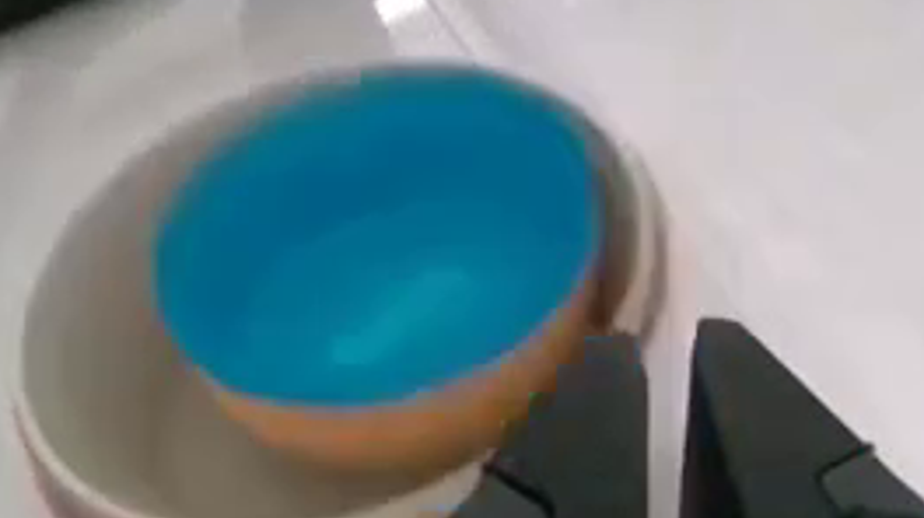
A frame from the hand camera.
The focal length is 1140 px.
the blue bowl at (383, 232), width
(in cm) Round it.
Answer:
13 cm
